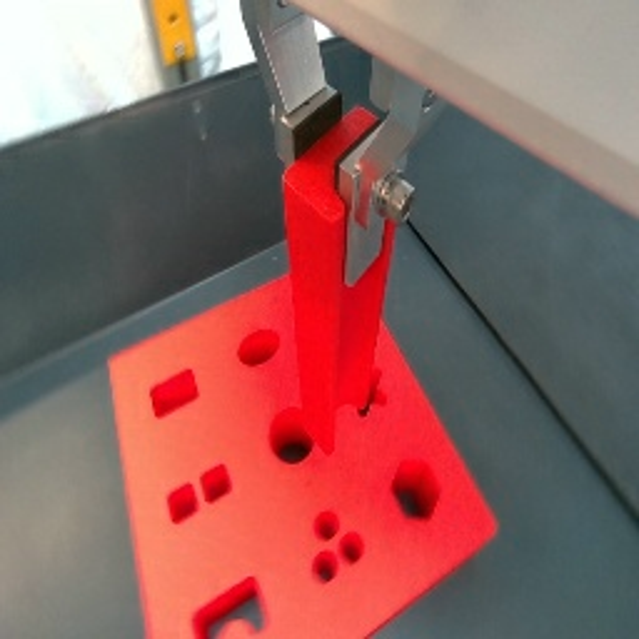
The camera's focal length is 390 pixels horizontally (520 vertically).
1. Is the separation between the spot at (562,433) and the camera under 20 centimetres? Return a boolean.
false
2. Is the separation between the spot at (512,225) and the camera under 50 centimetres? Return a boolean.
true
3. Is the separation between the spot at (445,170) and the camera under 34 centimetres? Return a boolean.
false
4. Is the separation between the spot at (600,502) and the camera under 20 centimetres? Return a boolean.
false
